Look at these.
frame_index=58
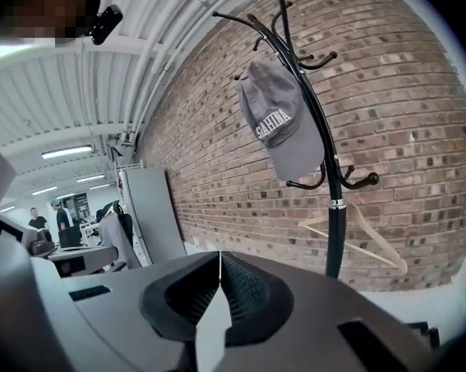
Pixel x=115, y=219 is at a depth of 771 millimetres.
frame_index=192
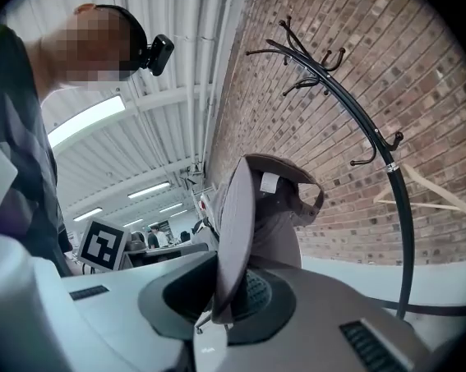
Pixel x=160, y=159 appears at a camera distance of 2734 millimetres.
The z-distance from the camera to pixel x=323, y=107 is 609 millimetres.
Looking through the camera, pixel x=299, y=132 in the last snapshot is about 838 millimetres away.
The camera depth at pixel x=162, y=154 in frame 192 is 2698 millimetres.
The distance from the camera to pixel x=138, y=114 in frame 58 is 1612 millimetres.
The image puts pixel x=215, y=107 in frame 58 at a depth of 895 millimetres.
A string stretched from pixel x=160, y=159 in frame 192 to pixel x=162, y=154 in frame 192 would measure 134 millimetres.
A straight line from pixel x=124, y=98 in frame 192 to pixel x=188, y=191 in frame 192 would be 3692 millimetres long.
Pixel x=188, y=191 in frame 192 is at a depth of 4519 millimetres.
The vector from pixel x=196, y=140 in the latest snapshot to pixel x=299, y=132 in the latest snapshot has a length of 2116 millimetres.
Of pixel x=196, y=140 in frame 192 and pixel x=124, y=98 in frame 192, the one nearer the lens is pixel x=124, y=98 in frame 192.
